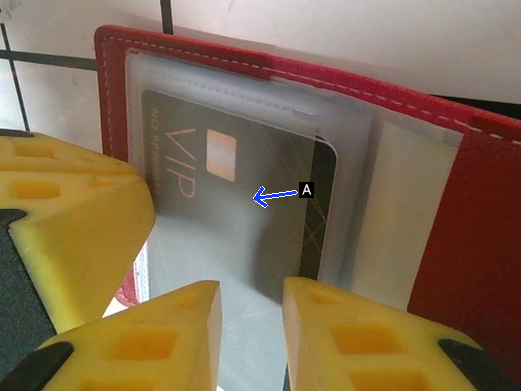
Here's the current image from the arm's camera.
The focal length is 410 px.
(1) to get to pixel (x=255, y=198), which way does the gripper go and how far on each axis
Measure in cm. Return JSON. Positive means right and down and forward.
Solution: {"right_cm": 0.0, "down_cm": -2.0, "forward_cm": 1.2}
